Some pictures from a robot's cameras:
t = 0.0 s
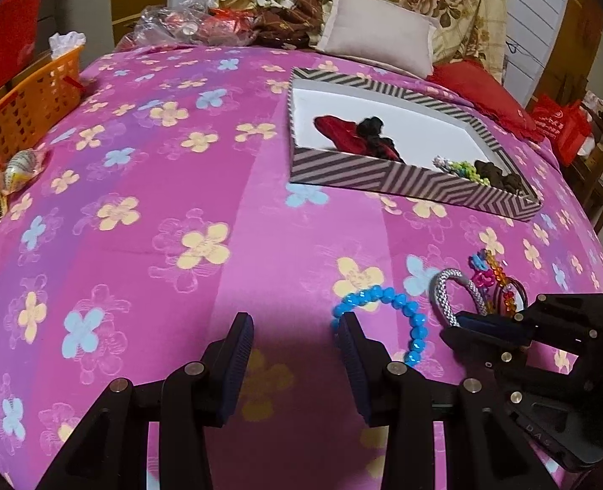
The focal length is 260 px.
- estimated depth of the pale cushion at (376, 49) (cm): 64
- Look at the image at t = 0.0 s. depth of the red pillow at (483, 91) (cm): 53
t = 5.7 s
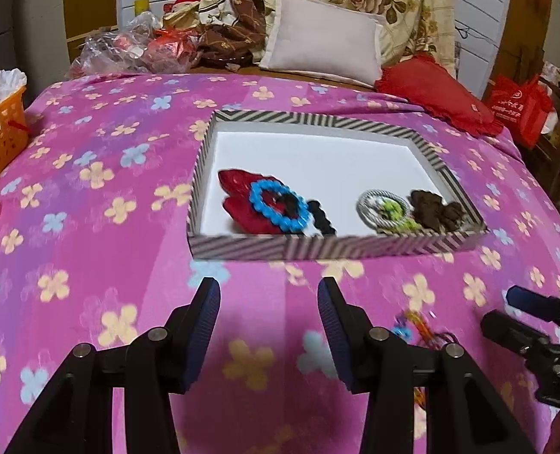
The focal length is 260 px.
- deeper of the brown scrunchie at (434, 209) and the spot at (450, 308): brown scrunchie at (434, 209)
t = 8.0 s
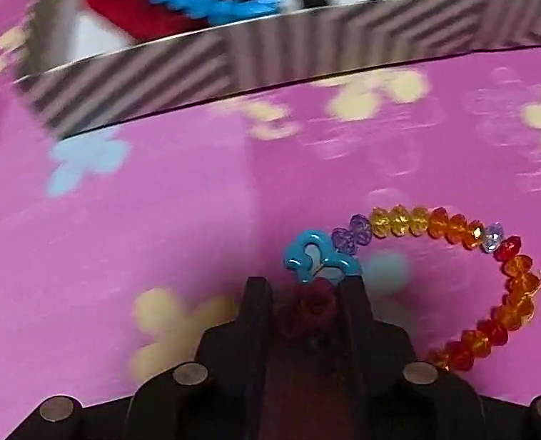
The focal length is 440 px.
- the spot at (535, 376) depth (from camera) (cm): 11
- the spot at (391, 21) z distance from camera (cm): 14
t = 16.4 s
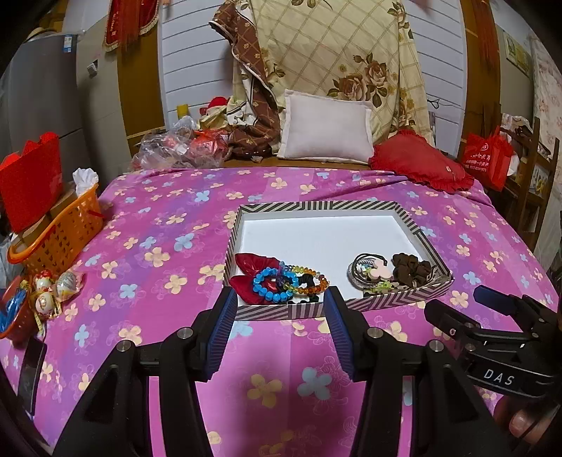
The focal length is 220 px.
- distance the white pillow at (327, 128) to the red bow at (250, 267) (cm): 74
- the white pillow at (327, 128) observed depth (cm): 81
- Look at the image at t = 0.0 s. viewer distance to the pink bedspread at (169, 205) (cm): 19
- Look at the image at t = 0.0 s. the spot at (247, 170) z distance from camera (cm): 22
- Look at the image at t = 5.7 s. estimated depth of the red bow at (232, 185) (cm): 26
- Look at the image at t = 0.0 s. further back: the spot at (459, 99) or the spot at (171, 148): spot at (459, 99)
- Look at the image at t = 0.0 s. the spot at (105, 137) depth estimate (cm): 22
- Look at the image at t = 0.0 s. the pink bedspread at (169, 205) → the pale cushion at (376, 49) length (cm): 83
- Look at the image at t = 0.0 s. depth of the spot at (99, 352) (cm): 11
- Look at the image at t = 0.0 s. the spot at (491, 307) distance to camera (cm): 17
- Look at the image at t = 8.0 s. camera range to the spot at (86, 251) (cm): 14
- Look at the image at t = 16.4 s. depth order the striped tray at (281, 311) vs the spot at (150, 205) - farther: spot at (150, 205)
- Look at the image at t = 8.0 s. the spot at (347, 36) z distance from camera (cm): 15
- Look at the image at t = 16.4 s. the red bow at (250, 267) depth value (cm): 30
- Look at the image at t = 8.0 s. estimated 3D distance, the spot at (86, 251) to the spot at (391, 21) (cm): 14
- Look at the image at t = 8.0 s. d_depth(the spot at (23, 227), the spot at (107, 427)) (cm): 8
